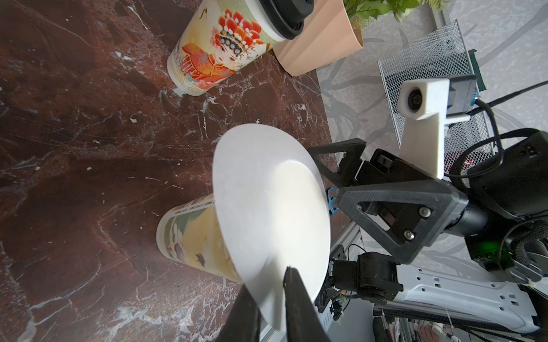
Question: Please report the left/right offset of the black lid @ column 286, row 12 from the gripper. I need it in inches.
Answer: Right 0.5in

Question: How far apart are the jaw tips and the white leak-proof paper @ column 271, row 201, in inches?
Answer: 1.4in

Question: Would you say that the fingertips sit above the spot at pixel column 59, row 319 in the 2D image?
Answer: Yes

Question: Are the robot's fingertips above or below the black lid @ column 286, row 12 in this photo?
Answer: Below

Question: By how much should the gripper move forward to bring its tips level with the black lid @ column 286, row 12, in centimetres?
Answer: 14.8cm

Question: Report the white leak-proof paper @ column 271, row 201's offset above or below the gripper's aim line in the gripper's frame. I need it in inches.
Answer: Up 1.1in

